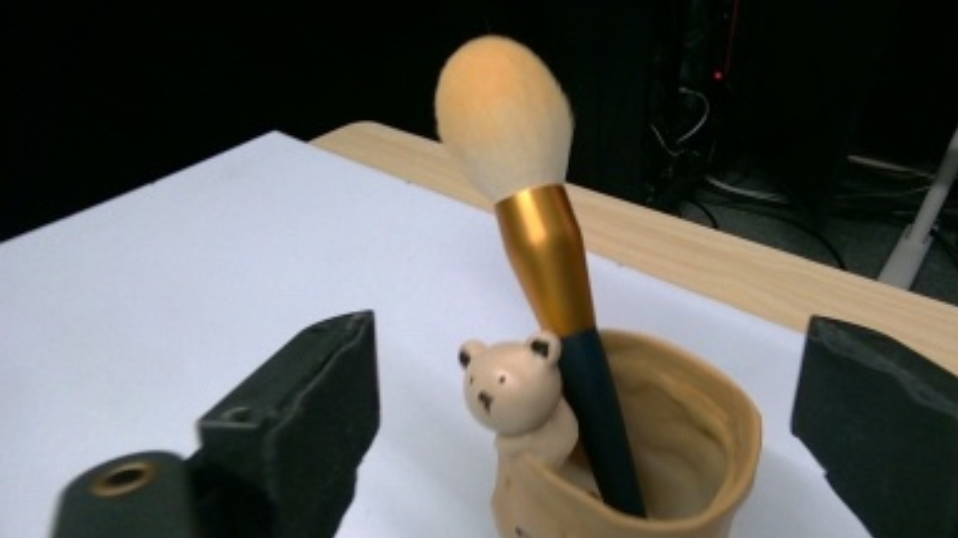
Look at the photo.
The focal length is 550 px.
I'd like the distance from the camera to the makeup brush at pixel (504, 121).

15.7 cm.

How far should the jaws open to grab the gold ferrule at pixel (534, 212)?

2.2 cm.

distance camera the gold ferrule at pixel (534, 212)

16.3 cm.

